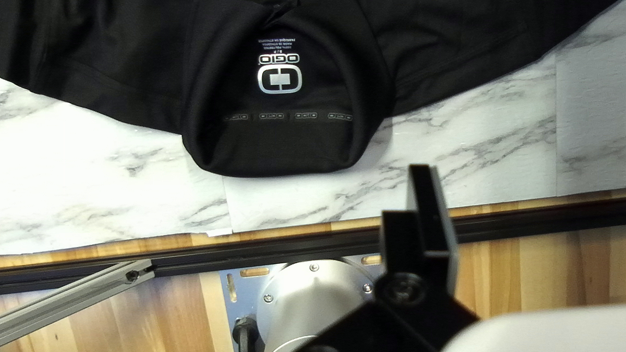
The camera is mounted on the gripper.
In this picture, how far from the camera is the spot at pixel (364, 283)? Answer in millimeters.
526
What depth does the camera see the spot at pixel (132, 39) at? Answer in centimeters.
48.8
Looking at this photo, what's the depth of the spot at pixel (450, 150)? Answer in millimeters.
515
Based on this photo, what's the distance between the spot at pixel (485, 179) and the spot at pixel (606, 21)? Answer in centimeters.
17.1
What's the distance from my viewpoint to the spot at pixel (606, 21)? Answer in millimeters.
472
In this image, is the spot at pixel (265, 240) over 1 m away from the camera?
no
